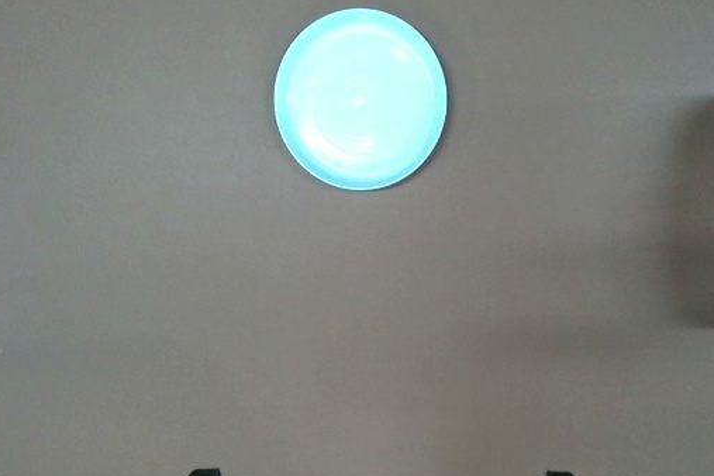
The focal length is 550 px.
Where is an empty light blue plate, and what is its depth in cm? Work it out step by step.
Position in the image: (359, 99)
Edge pixels: (361, 9), (361, 190)
Size in the image = 190 - 9 = 181 px
Physical size ~ 18.7 cm
Distance from the camera = focal length * physical size / size in the image = 550 * 18.7 / 181 = 56.8 cm
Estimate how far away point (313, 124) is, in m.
0.60
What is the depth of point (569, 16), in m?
0.57
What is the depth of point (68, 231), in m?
0.64
